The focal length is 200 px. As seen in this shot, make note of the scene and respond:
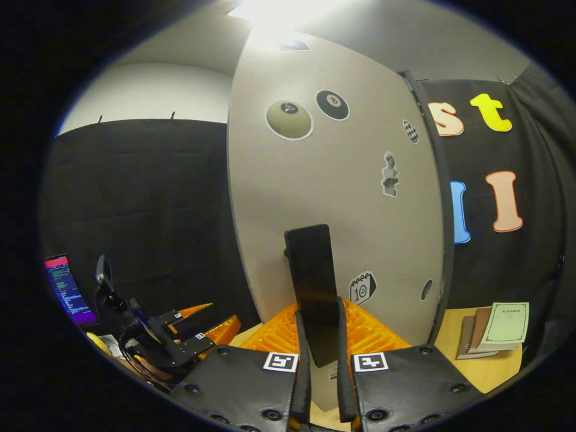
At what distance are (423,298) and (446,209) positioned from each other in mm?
190

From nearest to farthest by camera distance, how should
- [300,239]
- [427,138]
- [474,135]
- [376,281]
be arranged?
[300,239], [376,281], [427,138], [474,135]

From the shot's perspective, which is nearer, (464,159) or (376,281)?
(376,281)

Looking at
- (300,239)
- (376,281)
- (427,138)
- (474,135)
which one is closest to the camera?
(300,239)

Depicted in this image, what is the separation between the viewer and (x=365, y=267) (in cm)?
17.2

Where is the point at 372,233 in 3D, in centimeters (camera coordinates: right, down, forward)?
(8.4, 2.0, 17.7)

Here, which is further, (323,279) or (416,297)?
(416,297)

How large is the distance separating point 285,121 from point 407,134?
0.205 metres

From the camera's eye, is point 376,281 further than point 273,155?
Yes

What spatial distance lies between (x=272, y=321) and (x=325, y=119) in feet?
0.618

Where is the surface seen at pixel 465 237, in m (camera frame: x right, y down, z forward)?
(0.713, 0.099, 0.522)

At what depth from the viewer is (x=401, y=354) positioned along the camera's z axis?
0.051 m

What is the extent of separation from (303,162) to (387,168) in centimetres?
11.4

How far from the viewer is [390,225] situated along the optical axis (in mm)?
191

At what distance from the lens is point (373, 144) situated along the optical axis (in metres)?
0.181

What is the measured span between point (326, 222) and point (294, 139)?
8.0 cm

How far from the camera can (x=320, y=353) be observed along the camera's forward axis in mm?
108

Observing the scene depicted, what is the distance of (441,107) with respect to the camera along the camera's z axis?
52.4 cm

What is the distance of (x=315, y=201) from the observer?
0.146 metres

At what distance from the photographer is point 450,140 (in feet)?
1.759

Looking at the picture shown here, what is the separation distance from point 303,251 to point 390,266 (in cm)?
14.1

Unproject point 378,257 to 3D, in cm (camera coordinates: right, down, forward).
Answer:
(9.4, 5.1, 18.1)

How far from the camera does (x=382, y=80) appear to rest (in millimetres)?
212
